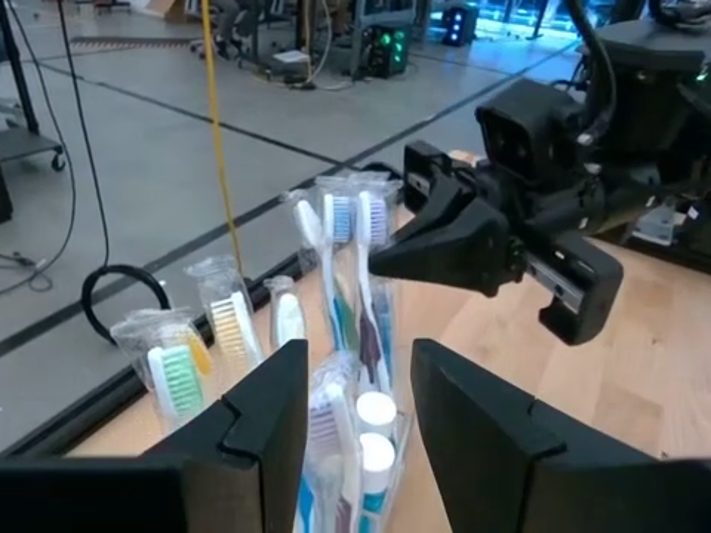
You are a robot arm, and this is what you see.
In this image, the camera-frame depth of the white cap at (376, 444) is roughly 241 mm.
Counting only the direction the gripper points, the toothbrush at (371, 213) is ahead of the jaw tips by 176 mm.
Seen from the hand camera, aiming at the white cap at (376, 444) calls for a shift down.
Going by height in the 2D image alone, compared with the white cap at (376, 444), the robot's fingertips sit higher.
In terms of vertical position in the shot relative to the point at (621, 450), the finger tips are further up.
